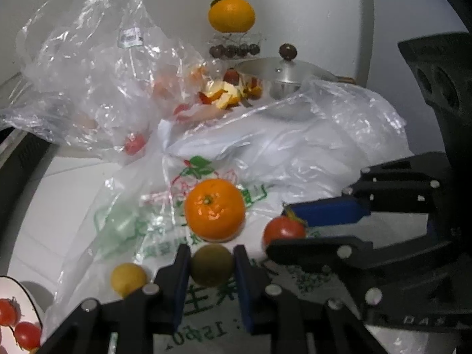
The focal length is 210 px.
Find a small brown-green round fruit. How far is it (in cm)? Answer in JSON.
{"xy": [211, 264], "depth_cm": 10.6}
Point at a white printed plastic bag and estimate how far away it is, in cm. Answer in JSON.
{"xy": [211, 304], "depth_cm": 12.7}
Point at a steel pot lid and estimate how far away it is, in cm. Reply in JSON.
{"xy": [285, 71], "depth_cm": 23.0}
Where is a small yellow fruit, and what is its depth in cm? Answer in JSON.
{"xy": [128, 279], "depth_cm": 12.2}
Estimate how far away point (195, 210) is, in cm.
13.7
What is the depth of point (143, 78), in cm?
20.6
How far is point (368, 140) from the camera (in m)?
0.130
